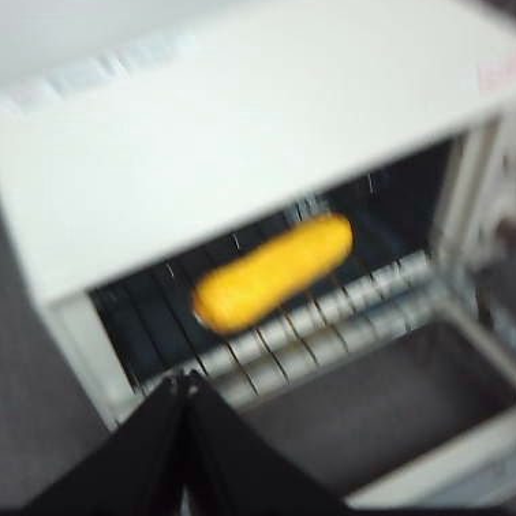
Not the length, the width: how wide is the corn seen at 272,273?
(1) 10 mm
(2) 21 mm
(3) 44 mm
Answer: 3
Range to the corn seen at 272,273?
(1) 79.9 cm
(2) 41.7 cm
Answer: 2
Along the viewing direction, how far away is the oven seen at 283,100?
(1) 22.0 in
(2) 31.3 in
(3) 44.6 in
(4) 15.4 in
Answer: 4
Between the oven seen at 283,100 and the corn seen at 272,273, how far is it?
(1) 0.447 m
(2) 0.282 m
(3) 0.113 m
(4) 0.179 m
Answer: 3
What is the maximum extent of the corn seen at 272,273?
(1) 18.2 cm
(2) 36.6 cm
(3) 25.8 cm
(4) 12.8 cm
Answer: 4
